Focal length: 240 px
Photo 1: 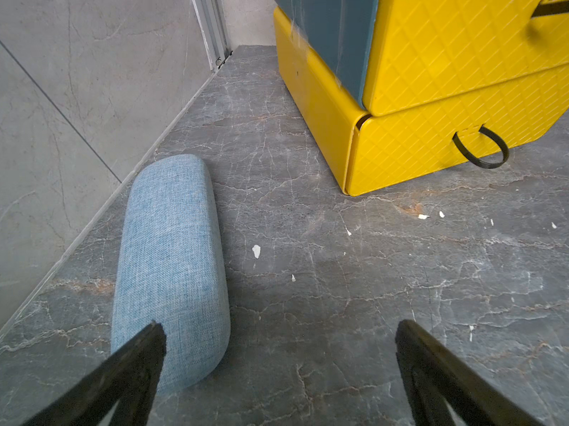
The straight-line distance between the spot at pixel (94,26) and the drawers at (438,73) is 32cm.
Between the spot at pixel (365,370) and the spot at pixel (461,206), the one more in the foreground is the spot at pixel (365,370).
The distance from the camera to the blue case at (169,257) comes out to 14cm.
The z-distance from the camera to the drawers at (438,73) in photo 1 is 12cm.
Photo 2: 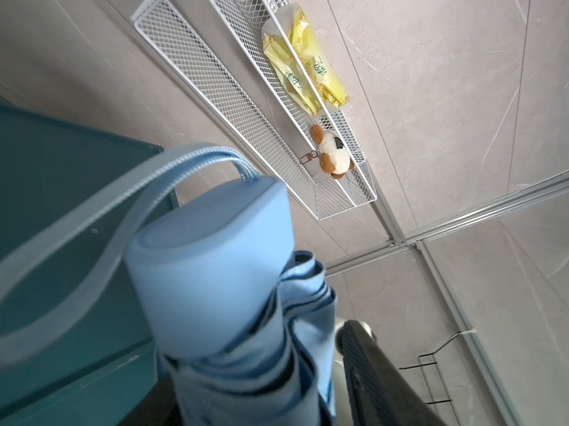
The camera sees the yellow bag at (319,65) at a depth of 29cm.
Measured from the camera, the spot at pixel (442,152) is 57cm away.
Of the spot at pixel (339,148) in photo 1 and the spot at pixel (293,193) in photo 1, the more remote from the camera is the spot at pixel (293,193) in photo 1.
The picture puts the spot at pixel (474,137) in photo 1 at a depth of 18cm.
